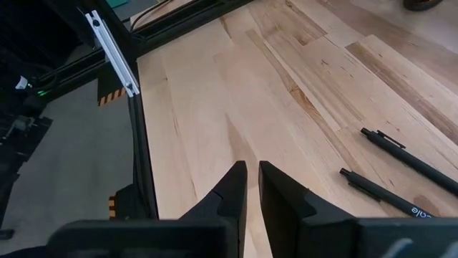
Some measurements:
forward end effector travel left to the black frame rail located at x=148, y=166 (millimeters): 179
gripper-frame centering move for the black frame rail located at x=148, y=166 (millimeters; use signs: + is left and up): 126, -102
